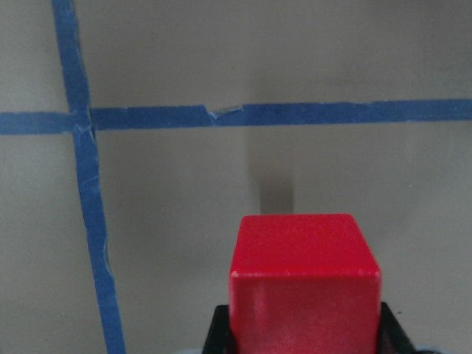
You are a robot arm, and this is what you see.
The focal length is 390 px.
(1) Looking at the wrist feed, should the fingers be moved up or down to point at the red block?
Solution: In this camera frame, the fingers aim at the red block once they move up.
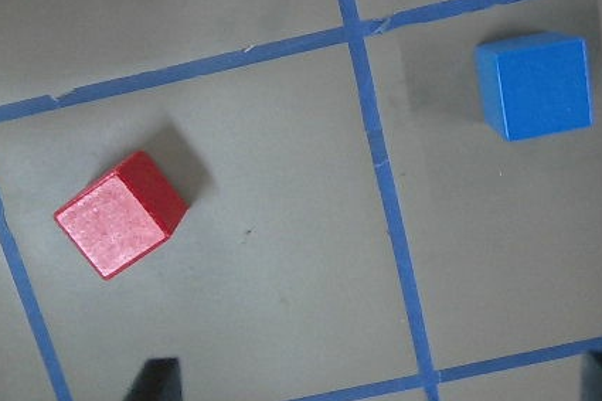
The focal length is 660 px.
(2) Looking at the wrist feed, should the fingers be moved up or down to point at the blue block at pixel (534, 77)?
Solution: In this camera frame, the fingers aim at the blue block at pixel (534, 77) once they move up.
